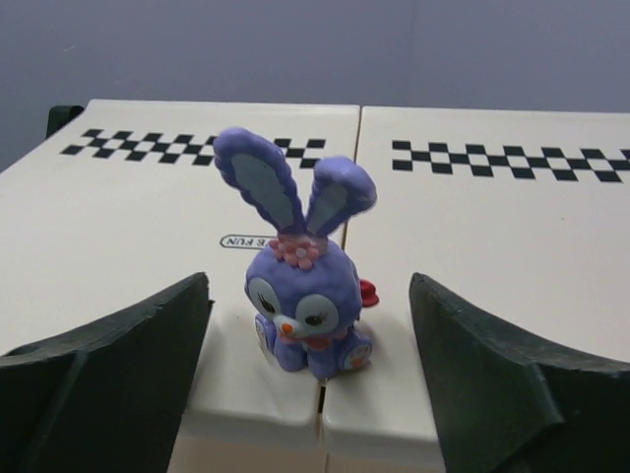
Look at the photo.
fingertips → the purple bunny: 44 mm
